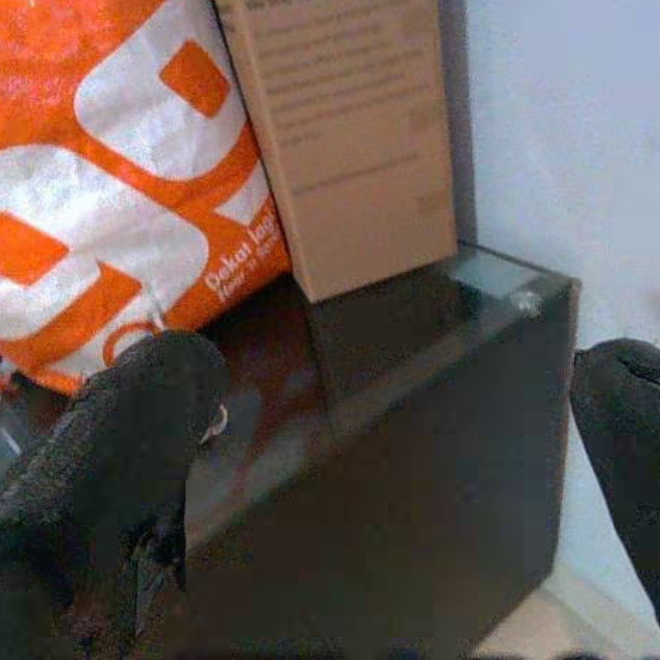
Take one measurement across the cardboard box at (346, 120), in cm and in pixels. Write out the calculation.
Real size ≈ 16.4 cm
Edge pixels: (261, 144), (443, 94)
Size in the image = √((443 - 261)² + (144 - 94)²) = 189 px
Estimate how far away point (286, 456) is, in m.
0.419
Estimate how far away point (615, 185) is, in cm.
46.8
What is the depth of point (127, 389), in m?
0.075
